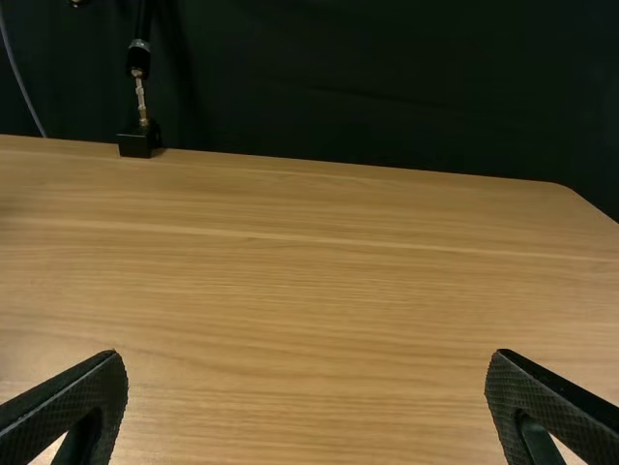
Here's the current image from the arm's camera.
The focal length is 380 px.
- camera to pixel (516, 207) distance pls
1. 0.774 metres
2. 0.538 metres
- 2
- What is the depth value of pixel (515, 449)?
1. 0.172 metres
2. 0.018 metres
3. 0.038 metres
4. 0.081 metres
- 4
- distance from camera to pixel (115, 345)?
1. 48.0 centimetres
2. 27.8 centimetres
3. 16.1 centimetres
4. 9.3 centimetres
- 2
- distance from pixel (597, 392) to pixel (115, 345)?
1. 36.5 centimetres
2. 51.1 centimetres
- 1
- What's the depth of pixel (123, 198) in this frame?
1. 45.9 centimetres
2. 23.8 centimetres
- 1
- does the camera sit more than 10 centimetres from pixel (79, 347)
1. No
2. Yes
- 2
